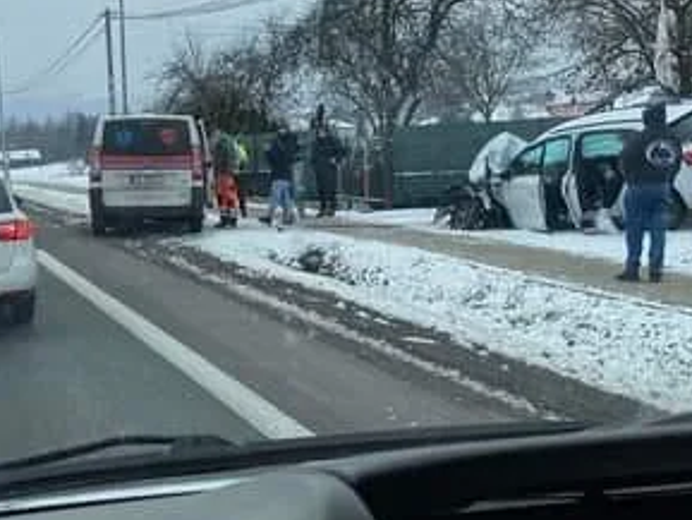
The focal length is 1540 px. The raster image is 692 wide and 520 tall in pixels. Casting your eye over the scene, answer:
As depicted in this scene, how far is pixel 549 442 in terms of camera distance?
2.52m

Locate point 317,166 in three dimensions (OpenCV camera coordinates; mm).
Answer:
(-553, -1800, 29785)

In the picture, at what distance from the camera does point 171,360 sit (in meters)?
11.2

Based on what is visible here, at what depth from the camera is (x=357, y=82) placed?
42.0 meters

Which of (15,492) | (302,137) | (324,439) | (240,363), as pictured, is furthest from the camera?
(302,137)

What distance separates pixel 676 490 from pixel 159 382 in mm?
7791

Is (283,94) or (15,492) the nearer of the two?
(15,492)

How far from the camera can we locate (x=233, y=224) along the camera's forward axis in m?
27.6

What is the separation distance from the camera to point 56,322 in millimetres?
13544

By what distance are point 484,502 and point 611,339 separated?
9615 mm

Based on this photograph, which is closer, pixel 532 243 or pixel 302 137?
pixel 532 243

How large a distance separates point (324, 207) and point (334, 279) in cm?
1239

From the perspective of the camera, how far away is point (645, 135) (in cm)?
1563

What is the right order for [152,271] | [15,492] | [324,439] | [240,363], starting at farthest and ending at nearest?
[152,271], [240,363], [324,439], [15,492]

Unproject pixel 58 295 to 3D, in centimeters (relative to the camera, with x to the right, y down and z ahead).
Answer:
(-299, 38, 1588)

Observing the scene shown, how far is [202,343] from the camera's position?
12.2 metres

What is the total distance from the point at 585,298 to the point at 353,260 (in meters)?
5.24

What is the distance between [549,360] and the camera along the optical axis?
11.2 meters

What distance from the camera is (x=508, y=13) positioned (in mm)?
40772

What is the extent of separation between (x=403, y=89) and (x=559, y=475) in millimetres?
37646

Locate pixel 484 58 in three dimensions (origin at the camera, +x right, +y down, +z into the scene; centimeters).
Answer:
(563, -823, 6368)

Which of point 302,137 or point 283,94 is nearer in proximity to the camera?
point 302,137

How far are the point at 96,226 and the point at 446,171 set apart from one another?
923cm
